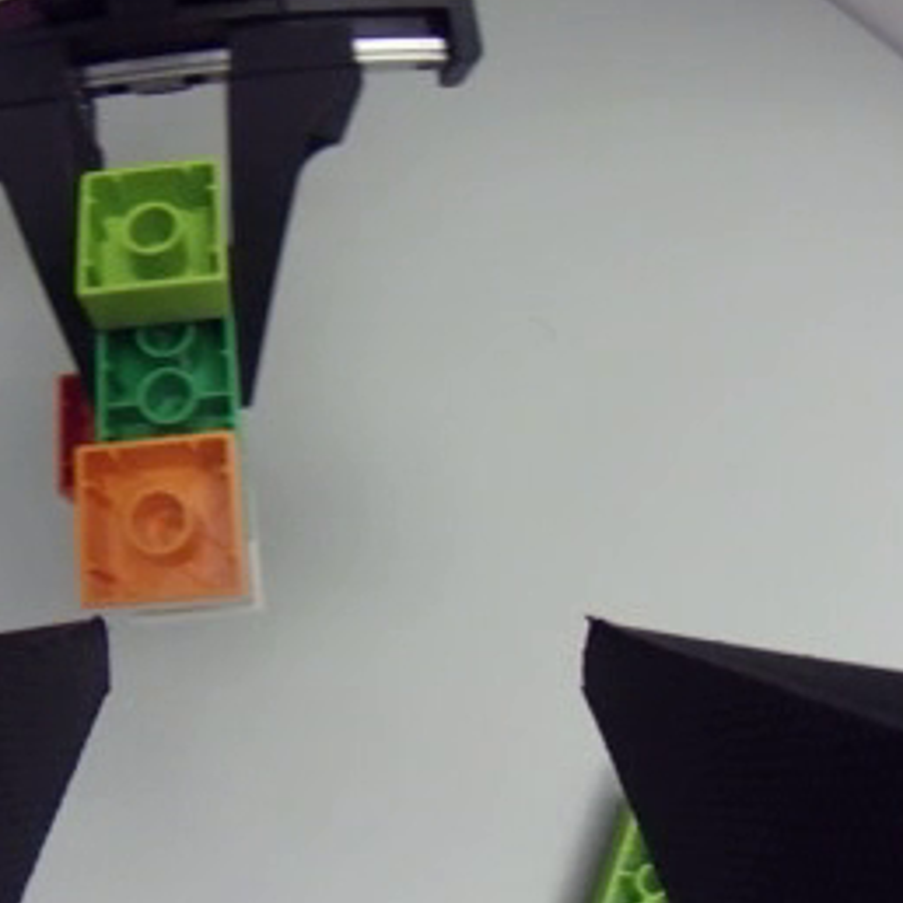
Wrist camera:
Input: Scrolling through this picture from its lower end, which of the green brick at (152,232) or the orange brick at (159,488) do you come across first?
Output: the orange brick
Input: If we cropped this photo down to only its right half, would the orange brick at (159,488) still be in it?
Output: no
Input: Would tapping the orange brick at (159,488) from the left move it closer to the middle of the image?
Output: yes
